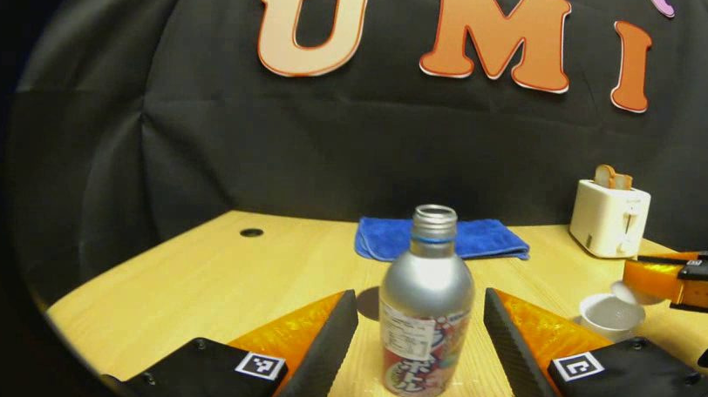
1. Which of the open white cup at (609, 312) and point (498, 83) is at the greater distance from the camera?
point (498, 83)
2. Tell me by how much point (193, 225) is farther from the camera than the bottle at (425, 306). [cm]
approximately 56.9cm
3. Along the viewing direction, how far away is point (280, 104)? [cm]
approximately 60.9cm
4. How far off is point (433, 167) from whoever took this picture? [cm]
approximately 61.2cm
